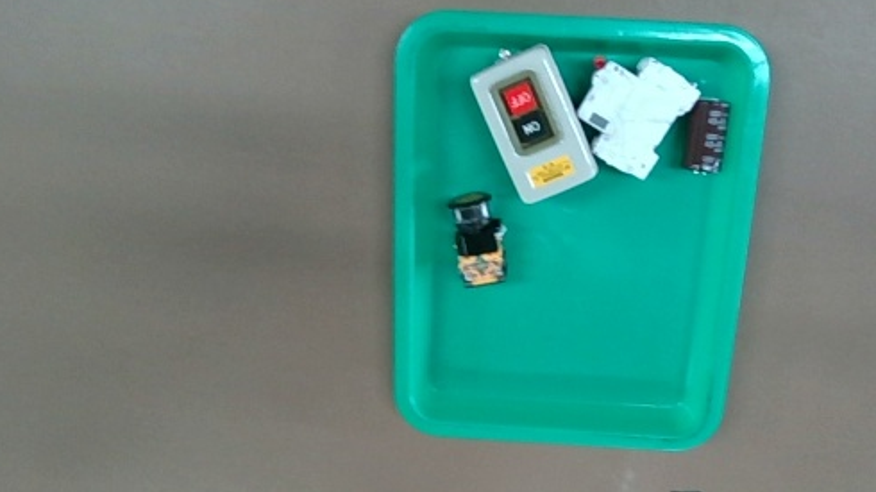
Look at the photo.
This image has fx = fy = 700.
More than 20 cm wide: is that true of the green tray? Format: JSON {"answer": true}
